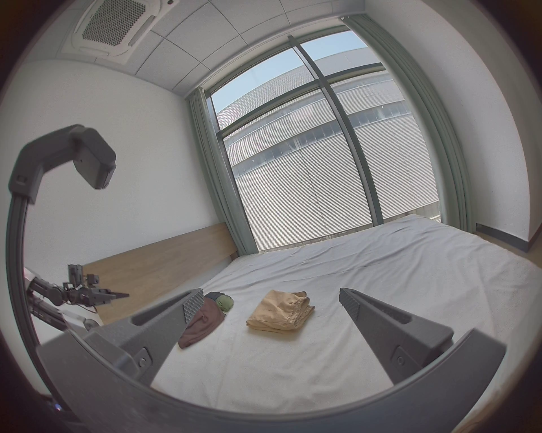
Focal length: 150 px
- What's the 3D distance pixel (315,111) to pixel (223,304)?
1. 320 cm 2. 193 cm
- 2
- How much is the distance from pixel (144,279) to pixel (361,181)?
1. 205 cm 2. 372 cm 3. 678 cm
- 1
- Looking at this photo, would you say pixel (315,111) is nearer to the camera than pixel (144,279)?
1. Yes 2. No
- 2
- Does pixel (399,177) appear closer to the camera than pixel (277,236) in this picture?
1. No 2. Yes
- 2
- Estimate how far from the lens pixel (361,181) is.
1. 132 cm 2. 283 cm
- 1
- How much farther off is pixel (273,118) than pixel (223,304)?
1. 19 cm 2. 82 cm 3. 9 cm 4. 40 cm
- 2
- Could you work out the distance between pixel (277,236) and pixel (273,118)?
1. 238 cm 2. 140 cm 3. 404 cm
- 2
